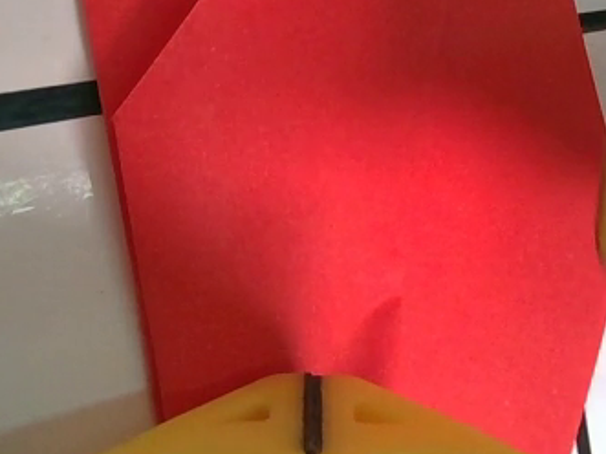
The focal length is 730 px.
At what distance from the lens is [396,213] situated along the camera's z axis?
4.25 inches

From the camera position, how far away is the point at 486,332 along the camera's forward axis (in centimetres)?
12.1

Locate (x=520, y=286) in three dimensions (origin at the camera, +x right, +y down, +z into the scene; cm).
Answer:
(3.7, 1.0, 12.5)

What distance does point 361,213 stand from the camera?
10.4 cm

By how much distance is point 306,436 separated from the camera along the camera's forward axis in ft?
0.251

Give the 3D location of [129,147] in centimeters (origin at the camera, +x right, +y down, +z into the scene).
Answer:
(-2.0, -0.9, 8.4)

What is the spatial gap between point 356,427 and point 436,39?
0.062 metres

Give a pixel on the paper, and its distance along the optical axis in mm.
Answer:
[343, 72], 101 mm

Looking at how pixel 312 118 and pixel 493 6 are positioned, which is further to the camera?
pixel 493 6

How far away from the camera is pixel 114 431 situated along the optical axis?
0.087 metres

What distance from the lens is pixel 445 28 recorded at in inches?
4.43

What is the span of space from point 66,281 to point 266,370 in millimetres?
29

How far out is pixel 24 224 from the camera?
0.079 m

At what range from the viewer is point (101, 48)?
0.082 metres

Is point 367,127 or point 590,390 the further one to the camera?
point 590,390

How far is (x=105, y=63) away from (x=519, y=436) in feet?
0.303

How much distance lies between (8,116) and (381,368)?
0.205 feet
